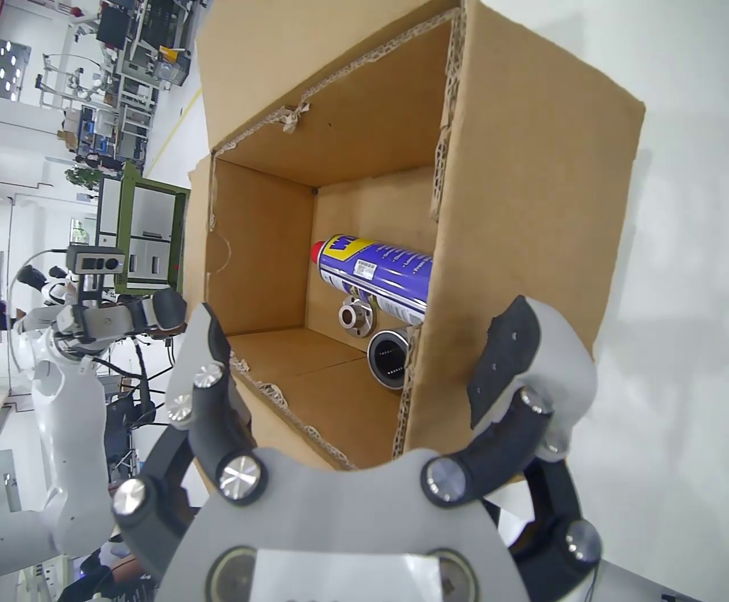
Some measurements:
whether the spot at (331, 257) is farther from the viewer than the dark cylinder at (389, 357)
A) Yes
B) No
A) Yes
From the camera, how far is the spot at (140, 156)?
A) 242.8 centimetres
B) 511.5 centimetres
B) 511.5 centimetres
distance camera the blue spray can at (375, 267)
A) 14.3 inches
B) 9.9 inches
B) 9.9 inches
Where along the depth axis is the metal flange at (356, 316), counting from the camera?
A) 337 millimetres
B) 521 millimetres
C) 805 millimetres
A) 337 millimetres
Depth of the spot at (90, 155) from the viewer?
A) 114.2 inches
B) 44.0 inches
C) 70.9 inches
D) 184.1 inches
D) 184.1 inches
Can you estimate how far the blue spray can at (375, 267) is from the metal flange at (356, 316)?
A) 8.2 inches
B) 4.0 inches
B) 4.0 inches
